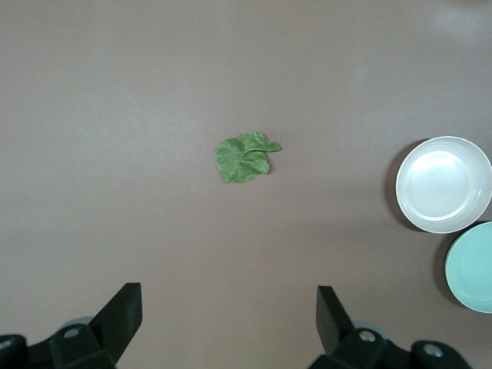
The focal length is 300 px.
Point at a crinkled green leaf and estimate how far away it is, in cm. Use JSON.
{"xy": [241, 159], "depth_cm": 61.1}
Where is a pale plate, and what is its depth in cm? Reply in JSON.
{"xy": [444, 176], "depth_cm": 61.5}
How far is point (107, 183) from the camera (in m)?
0.629
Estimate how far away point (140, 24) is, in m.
0.597
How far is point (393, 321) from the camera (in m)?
0.654
